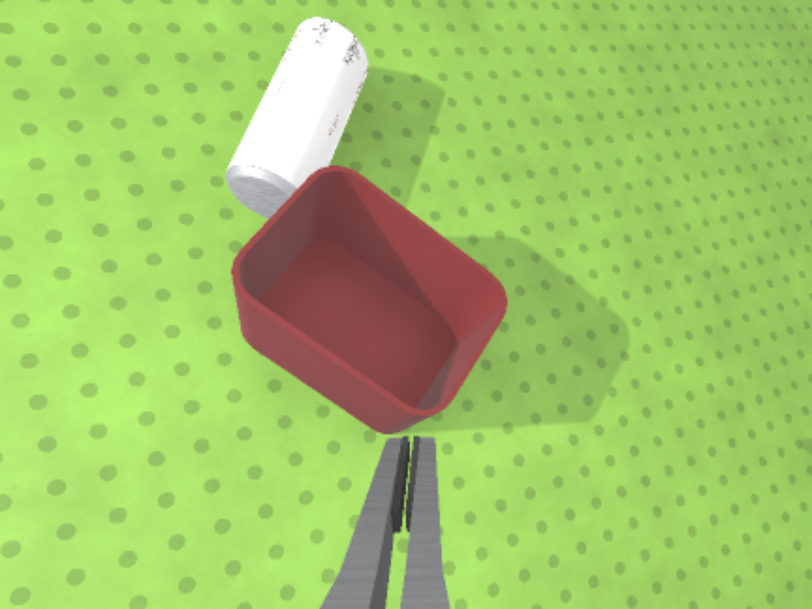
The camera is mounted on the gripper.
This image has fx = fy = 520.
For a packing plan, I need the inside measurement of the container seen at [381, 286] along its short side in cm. 9
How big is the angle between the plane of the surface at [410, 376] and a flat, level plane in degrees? 0
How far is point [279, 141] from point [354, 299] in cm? 11
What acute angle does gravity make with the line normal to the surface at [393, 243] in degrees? 90
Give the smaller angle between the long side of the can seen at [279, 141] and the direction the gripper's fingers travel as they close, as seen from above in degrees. 74
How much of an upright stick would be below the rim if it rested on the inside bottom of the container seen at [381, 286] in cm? 8
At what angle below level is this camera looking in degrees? 66
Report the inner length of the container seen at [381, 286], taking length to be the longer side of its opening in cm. 12
